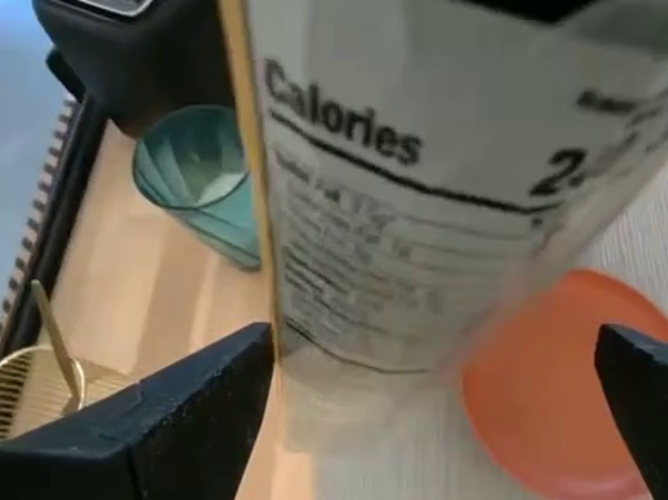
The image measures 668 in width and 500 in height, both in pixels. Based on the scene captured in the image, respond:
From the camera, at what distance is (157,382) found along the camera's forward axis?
78 mm

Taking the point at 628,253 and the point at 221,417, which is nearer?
the point at 221,417

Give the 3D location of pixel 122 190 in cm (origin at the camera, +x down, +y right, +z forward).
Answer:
(-6.3, -22.5, 55.8)

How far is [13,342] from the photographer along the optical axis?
0.486 m

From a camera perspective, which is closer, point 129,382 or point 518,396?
point 518,396

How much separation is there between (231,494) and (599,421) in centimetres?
39.8

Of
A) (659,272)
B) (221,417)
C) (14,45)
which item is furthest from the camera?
(14,45)

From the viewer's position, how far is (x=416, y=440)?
419 millimetres

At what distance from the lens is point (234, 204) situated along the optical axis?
0.372 metres

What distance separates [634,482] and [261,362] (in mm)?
398

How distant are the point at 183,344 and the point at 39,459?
0.453 meters

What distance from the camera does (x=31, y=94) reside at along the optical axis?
71.41 inches

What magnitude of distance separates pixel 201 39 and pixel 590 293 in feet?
1.350

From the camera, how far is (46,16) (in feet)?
1.416

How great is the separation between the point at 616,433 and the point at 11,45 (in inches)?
89.11

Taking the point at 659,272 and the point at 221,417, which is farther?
the point at 659,272

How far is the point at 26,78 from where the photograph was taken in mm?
1848

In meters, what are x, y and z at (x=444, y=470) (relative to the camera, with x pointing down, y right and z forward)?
(0.185, 0.093, 0.407)

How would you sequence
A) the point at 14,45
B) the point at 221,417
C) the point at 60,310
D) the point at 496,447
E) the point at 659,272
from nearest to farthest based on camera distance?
the point at 221,417 < the point at 496,447 < the point at 659,272 < the point at 60,310 < the point at 14,45

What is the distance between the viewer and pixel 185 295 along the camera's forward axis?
1.645 ft

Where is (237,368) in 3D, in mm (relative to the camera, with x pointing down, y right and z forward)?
(21, -16, 88)

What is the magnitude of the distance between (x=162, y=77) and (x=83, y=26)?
0.066 meters

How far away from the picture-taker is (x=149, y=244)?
0.528 metres
